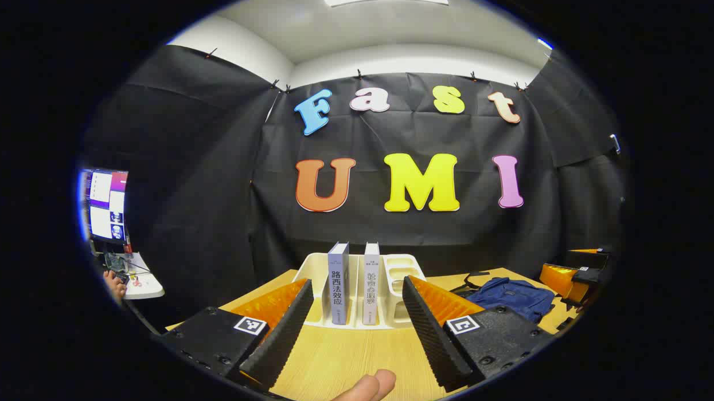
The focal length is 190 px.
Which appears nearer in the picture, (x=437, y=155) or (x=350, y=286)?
(x=350, y=286)

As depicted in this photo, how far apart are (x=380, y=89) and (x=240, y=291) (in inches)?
56.78

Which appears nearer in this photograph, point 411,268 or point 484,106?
point 411,268

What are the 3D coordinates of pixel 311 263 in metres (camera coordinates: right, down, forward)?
(-0.145, 0.224, 0.527)

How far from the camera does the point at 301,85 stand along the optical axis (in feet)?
3.17

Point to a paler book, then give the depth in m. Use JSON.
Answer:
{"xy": [371, 284], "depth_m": 0.362}

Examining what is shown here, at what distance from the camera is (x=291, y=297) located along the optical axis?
0.352ft

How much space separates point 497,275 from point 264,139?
143.5cm

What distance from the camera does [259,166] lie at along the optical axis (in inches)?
34.06

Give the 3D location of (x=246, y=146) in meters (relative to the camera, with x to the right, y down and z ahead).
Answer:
(-0.593, -0.328, 0.803)

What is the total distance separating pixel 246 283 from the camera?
0.72 metres

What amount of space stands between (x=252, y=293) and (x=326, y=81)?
1319 millimetres

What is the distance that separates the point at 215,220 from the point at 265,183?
0.34m

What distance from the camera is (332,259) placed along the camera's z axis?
1.183ft

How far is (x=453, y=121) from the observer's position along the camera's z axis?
0.73 metres

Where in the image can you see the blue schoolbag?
[512, 298]

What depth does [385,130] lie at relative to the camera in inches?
31.57

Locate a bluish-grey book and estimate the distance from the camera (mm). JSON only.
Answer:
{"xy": [338, 284], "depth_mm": 356}

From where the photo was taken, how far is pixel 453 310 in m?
0.08

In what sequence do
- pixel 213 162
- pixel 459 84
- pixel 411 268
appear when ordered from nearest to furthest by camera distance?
pixel 411 268 → pixel 213 162 → pixel 459 84

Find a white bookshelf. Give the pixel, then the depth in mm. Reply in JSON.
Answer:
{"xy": [313, 270], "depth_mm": 525}
